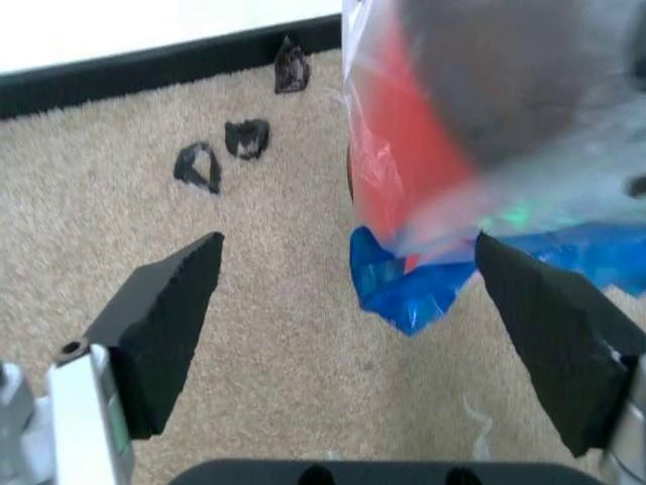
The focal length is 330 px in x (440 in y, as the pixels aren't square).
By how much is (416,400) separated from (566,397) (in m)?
0.340

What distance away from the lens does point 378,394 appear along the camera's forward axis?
39.6cm

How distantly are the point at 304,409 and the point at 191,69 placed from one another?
0.389m

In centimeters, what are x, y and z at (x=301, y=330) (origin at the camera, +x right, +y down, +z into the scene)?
(-2.5, 8.0, 40.8)

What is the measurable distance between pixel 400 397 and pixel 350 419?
66mm

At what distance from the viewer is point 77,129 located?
432 millimetres

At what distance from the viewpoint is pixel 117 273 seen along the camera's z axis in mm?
386

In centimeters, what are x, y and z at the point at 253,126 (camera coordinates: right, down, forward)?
(-10.2, -13.2, 48.9)

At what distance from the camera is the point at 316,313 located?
41.8cm

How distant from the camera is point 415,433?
38.6cm

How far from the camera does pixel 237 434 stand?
0.356 metres

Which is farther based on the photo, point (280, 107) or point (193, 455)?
point (280, 107)

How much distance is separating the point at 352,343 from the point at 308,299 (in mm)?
70

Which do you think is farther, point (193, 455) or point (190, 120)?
point (190, 120)

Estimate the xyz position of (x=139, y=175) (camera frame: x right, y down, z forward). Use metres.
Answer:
(-0.241, -0.069, 0.431)

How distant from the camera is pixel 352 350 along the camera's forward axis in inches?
16.11

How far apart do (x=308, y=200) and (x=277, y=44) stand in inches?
7.80

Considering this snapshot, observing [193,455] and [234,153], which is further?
[234,153]

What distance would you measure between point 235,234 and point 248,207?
35mm

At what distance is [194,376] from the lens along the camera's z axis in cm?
36.6

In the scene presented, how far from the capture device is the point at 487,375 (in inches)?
16.84
